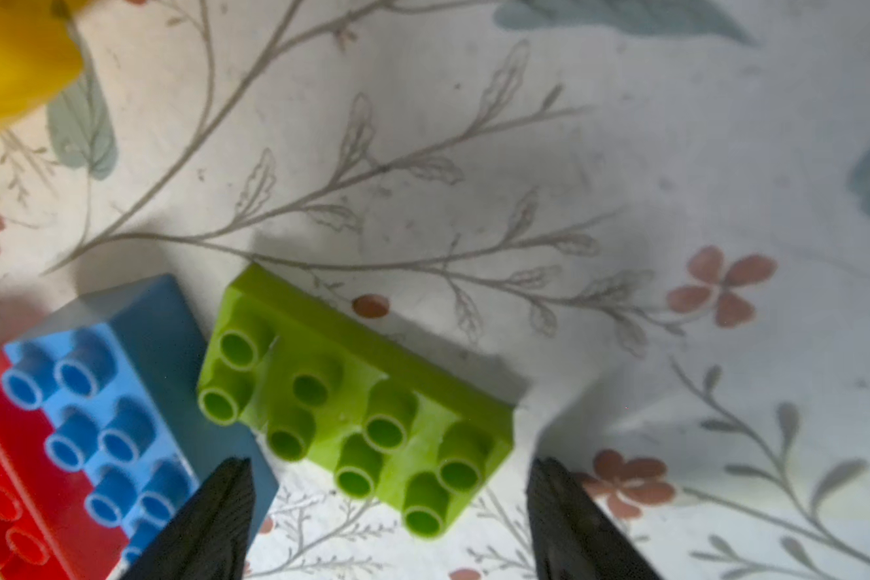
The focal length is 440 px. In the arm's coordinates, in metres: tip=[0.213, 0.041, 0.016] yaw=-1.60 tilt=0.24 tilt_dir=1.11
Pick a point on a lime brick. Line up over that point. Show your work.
Lime brick: at (356, 399)
Spot straight below the gripper: (398, 485)
Gap right in the picture ≈ -0.010 m
Gap up in the picture ≈ 0.020 m
Picture right, in the arm's axes = (cos(yaw), sin(yaw)) = (cos(-1.60), sin(-1.60)) = (-0.029, -1.000)
Picture up, in the arm's axes = (-sin(yaw), cos(yaw)) = (1.000, -0.029)
Move = gap right * picture right + gap up * picture up = -0.010 * (-0.029, -1.000) + 0.020 * (1.000, -0.029) = (0.020, 0.009) m
Goal = tip + move = (0.213, 0.041) + (0.020, 0.009) = (0.233, 0.050) m
Length of the move = sqrt(0.020^2 + 0.009^2) = 0.022 m
Lined up before the move (within 0.02 m)? 0.022 >= 0.02, so no
